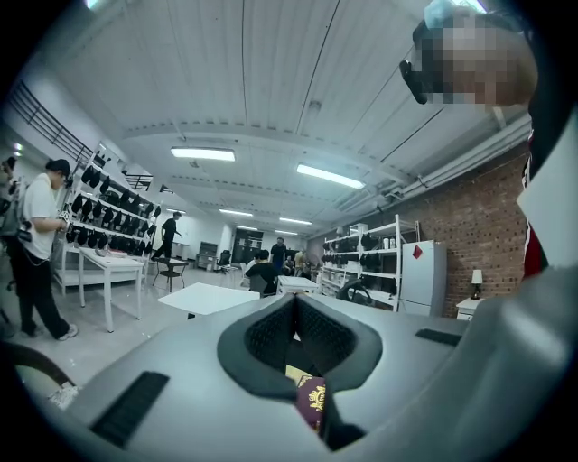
**Where along the depth axis is the spot at (255,277), counting from the camera?**
2.44 m

**Where along the depth axis is the spot at (277,127), counting from the camera?**
1.70 m

**Where along the depth axis is the spot at (247,115), counting from the camera?**
1.50 m

**Where along the depth axis is the spot at (360,172), counting from the camera?**
2.40 m

**Where along the depth axis is the spot at (353,224), counting from the camera?**
4.18 m

**Where along the depth axis is the spot at (401,197), counting from the camera?**
2.25 m

**the depth at the spot at (358,184)?**
2.15 m

**Estimate, in the real 3D scene, the distance from the spot at (277,127) to the spot at (401,197).**
2.58 m

